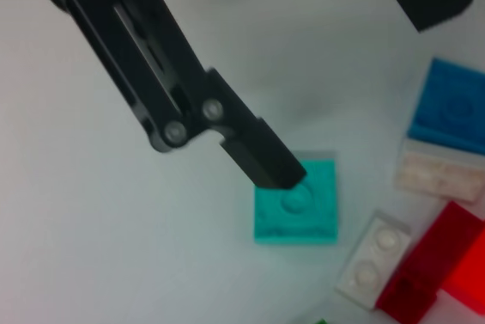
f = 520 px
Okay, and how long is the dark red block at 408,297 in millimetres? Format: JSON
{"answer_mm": 48}

